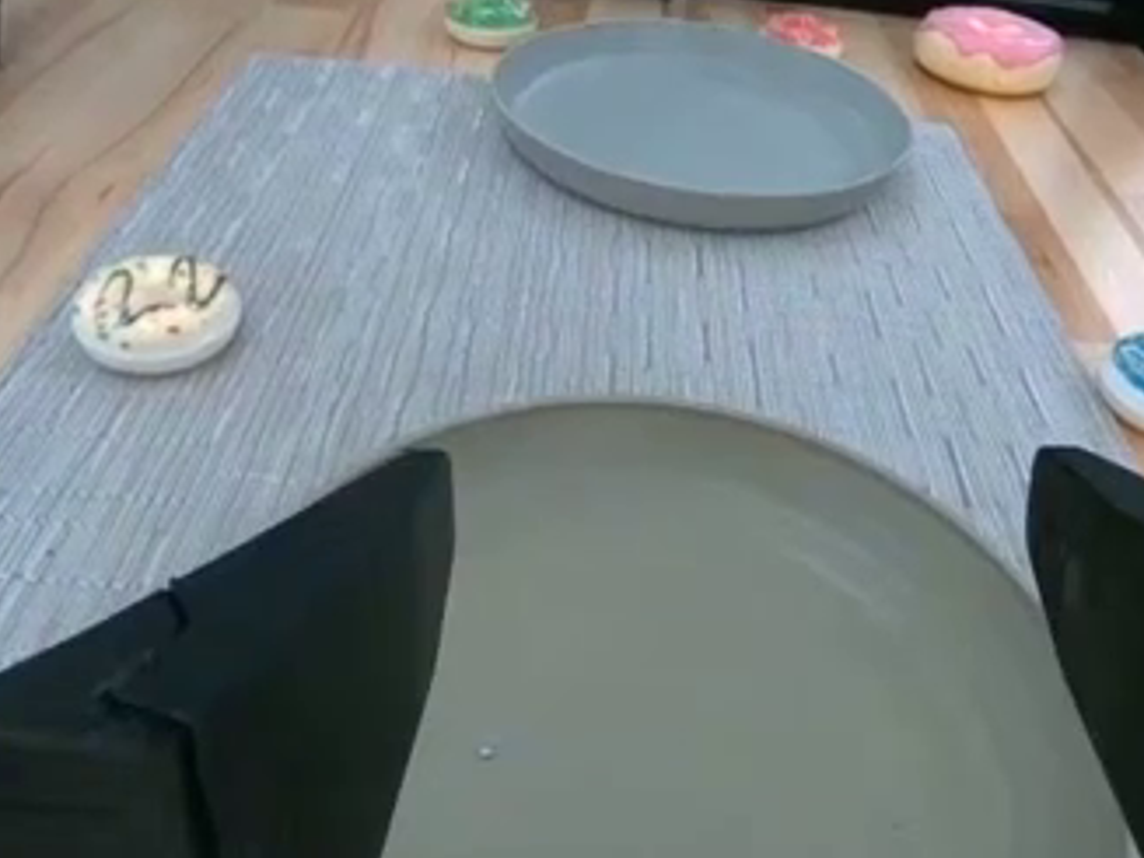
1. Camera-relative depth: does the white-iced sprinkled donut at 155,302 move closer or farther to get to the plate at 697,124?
farther
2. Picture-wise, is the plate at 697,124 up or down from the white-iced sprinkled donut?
up
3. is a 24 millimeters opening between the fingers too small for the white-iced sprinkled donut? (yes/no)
yes
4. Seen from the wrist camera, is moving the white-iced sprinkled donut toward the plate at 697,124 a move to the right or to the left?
right
